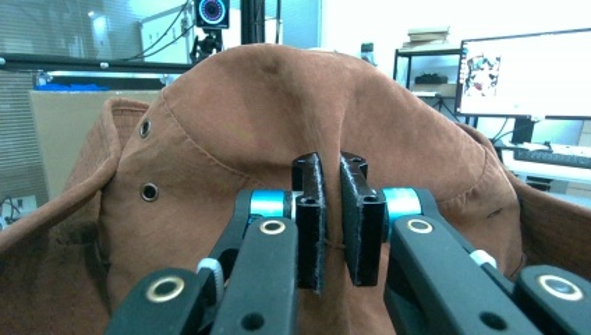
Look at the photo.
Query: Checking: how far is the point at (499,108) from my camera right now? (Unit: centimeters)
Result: Approximately 145.3 cm.
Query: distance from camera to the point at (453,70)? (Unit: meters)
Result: Approximately 2.977 m.
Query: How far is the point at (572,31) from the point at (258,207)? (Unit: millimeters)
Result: Approximately 1767 mm.
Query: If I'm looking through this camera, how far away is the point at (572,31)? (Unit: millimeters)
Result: Approximately 1270 mm.
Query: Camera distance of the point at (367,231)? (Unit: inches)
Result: Approximately 3.2 in.
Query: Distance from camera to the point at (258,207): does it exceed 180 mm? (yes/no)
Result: No.
